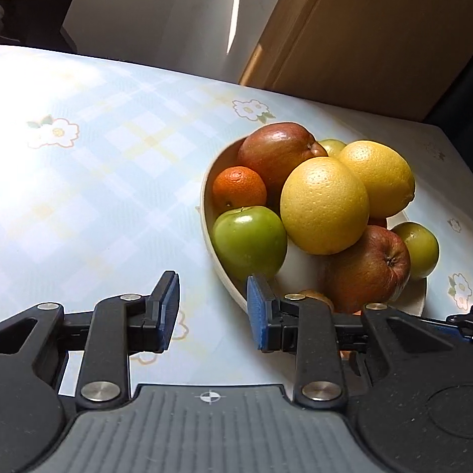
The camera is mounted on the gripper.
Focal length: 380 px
> Copying the photo's arrangement of the yellow lemon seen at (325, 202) and the green apple seen at (249, 238) onto a shelf, which side would the green apple seen at (249, 238) occupy, left or right?
Left
> If the green apple seen at (249, 238) were exchanged with the red apple seen at (372, 269), would the green apple seen at (249, 238) have to travel rightward in the camera's view?
Yes
> Which image half, right or left, should the arm drop a lid in so it is on the other side from the red apple seen at (372, 269)?
Left
